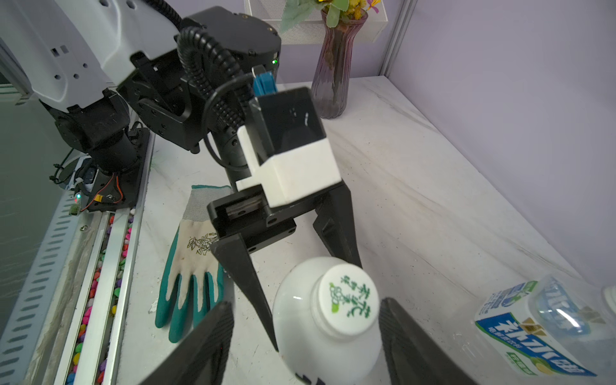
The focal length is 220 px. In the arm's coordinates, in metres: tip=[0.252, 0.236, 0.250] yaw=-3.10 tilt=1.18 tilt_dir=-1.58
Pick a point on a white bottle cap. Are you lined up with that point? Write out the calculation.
White bottle cap: at (347, 303)
Spot straight below the gripper: (298, 329)
Offset right in the picture ~ 0.019 m
Offset up in the picture ~ 0.003 m
Picture right, in the arm's axes = (cos(yaw), sin(yaw)) = (cos(-3.10), sin(-3.10)) = (-0.999, -0.042)
Picture up, in the arm's axes = (-sin(yaw), cos(yaw)) = (0.042, -0.999)
Move = offset right * picture right + offset up * picture up = 0.019 * (-0.999, -0.042) + 0.003 * (0.042, -0.999) = (-0.019, -0.004) m
Target = tip + move = (0.252, 0.236) + (-0.019, -0.004) = (0.233, 0.232) m
Length of the move = sqrt((-0.019)**2 + (-0.004)**2) = 0.019 m
Lined up (within 0.02 m)? 0.019 < 0.02, so yes
